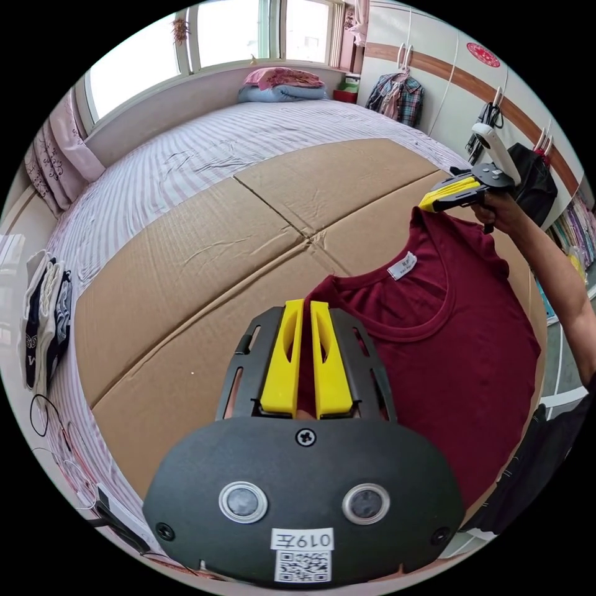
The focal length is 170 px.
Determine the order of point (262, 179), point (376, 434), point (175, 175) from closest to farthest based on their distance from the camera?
point (376, 434) < point (262, 179) < point (175, 175)

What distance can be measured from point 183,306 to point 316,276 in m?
0.23

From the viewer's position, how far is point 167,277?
0.27 m

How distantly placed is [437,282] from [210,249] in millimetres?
443

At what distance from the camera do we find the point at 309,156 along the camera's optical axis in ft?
1.42

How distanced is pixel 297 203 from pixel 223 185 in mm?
214

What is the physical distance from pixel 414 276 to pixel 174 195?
693 mm

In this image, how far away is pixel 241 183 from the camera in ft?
1.24

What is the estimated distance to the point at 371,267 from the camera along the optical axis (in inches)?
11.53

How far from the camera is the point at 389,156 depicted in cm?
48.4

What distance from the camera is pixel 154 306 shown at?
251 mm

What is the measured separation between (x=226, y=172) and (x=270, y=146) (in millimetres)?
244

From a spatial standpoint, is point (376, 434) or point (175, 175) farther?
point (175, 175)

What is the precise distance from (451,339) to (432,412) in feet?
0.43

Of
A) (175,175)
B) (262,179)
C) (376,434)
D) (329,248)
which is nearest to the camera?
(376,434)

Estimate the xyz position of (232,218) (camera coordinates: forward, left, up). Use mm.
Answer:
(324, 141, 173)

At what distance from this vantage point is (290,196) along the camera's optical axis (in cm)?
35.3

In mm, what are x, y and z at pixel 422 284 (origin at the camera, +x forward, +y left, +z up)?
(277, -226, 34)

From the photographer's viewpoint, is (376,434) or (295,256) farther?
(295,256)

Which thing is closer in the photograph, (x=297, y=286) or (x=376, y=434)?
(x=376, y=434)

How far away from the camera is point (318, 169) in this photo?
0.40m

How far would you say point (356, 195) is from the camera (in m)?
0.37

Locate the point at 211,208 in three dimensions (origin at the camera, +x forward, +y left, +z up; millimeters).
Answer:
(336, 203, 213)
